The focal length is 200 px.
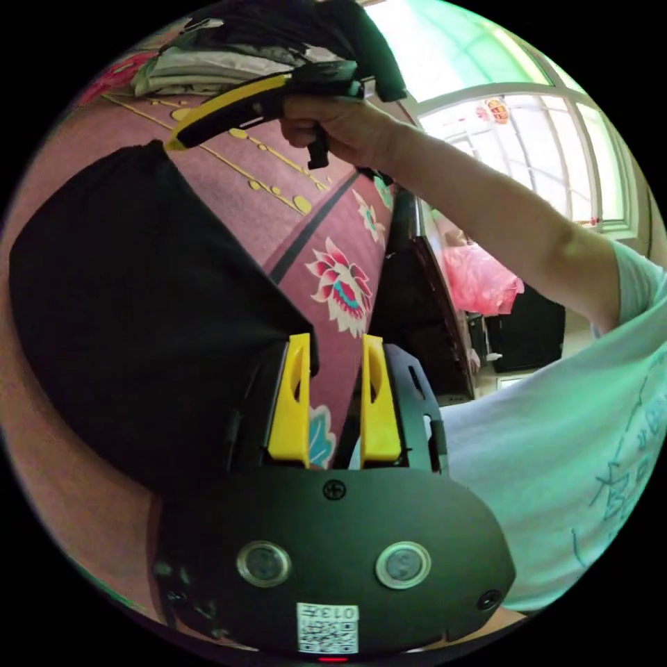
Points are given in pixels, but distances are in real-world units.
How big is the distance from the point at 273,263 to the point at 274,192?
0.12 metres

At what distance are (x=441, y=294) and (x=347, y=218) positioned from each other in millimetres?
373

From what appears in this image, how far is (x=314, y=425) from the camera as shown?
0.23 metres

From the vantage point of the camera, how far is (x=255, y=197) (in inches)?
7.74

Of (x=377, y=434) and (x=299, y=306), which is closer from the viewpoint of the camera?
(x=377, y=434)

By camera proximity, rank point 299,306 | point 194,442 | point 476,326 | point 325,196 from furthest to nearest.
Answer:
point 476,326, point 325,196, point 299,306, point 194,442

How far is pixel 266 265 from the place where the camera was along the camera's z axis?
20.3cm

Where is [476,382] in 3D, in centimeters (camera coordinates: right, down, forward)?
(103.9, 33.0, 121.8)

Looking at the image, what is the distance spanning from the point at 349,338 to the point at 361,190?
16.02 inches

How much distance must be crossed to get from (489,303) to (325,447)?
0.66 m

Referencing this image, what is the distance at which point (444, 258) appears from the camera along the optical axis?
0.60m

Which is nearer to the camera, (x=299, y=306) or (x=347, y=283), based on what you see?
(x=299, y=306)

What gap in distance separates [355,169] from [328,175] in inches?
6.91

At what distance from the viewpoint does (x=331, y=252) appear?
29.4 centimetres

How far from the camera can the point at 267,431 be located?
0.07m

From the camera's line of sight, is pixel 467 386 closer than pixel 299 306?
No

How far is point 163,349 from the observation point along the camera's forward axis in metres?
0.12

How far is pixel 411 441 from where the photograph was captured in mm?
64

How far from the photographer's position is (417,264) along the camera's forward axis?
19.49 inches

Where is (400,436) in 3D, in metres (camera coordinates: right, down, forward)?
(0.024, 0.037, 0.067)

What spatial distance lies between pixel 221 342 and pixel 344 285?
21.0 centimetres

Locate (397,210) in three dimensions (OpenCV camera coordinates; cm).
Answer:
(21.8, -46.6, 60.7)

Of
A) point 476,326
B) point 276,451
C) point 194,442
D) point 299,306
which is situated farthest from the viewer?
point 476,326
